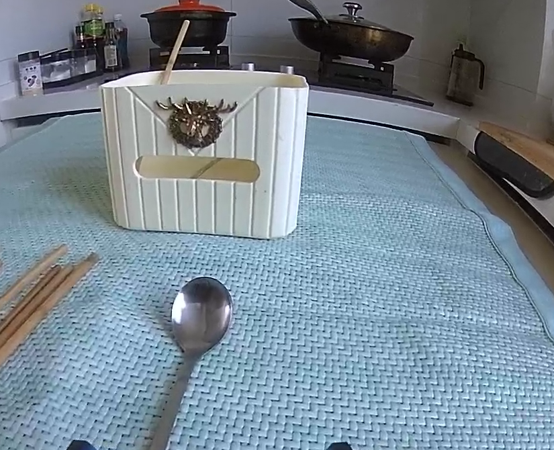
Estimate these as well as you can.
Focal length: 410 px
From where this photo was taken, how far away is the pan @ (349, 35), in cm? 91.0
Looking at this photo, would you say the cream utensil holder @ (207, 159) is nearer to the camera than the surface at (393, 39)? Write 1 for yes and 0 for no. 1
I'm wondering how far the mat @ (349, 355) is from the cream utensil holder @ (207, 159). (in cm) 17.8
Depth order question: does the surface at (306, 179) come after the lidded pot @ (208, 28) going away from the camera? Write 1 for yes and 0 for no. 0
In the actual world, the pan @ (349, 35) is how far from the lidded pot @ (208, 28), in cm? 35.5
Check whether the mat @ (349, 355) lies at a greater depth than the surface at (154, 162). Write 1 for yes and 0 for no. 0
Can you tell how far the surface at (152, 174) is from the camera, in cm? 31.8
